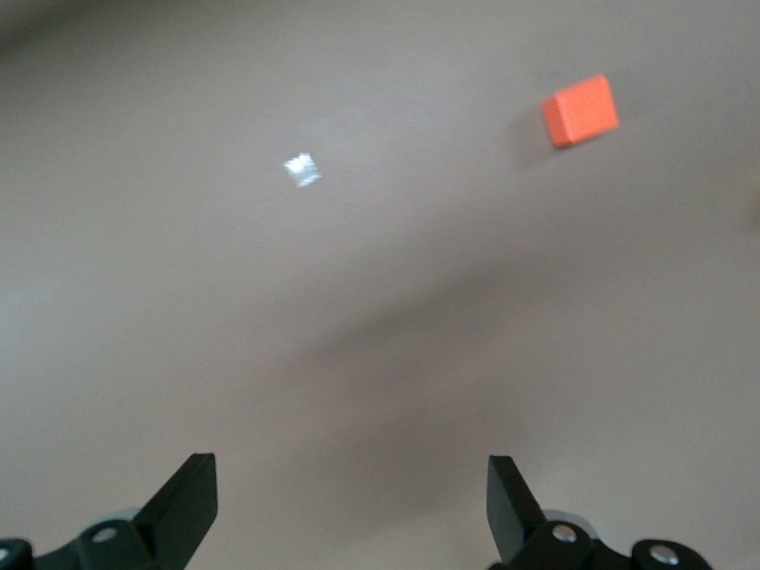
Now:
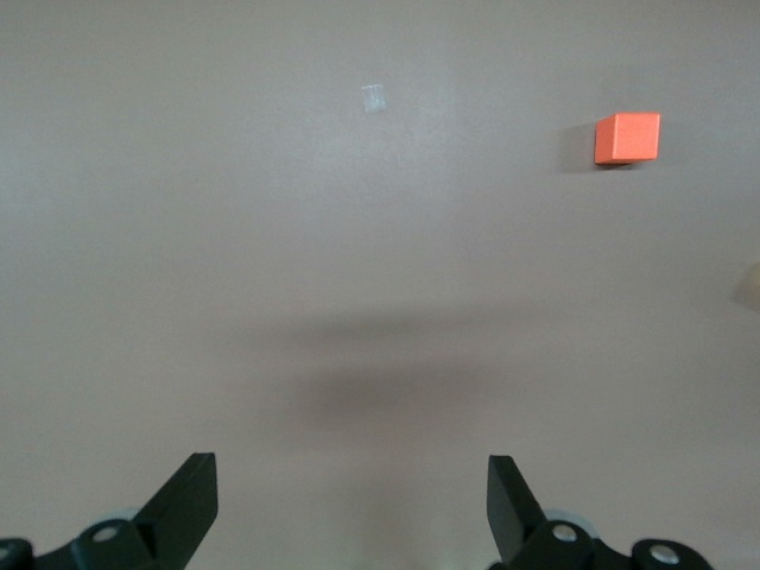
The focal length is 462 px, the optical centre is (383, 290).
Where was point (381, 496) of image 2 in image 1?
[459, 540]
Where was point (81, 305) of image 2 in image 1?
[108, 464]
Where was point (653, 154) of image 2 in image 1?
[614, 122]
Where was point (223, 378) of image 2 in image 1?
[266, 484]
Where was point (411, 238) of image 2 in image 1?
[394, 291]
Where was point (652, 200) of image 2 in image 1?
[629, 161]
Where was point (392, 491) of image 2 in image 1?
[467, 532]
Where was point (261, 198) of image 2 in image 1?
[233, 307]
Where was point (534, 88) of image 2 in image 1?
[463, 95]
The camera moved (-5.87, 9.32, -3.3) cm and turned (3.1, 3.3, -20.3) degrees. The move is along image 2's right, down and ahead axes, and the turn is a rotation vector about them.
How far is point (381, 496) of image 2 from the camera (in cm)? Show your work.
In image 1: (459, 540)
Lens distortion: small
With the camera's turn undone = (459, 540) rotated by (-3.1, -3.3, 20.3) degrees = (336, 579)
Shift in y = 579 − 496 = 83 px
Pixels from centre = 579 − 290 = 289 px
Depth = (focal length × move down − pixels from centre × move ahead) ÷ shift = (462 × 9.32 − 289 × (-3.3)) ÷ 83 = (4305.84 − (-953.7)) ÷ 83 = 5259.54 ÷ 83 = 63.4 cm
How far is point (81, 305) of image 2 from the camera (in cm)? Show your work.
In image 1: (108, 464)
Lens distortion: small
With the camera's turn undone = (108, 464) rotated by (-3.1, -3.3, 20.3) degrees = (15, 382)
Shift in y = 382 − 305 = 77 px
Pixels from centre = 382 − 290 = 92 px
Depth = (focal length × move down − pixels from centre × move ahead) ÷ shift = (462 × 9.32 − 92 × (-3.3)) ÷ 77 = (4305.84 − (-303.6)) ÷ 77 = 4609.44 ÷ 77 = 59.9 cm
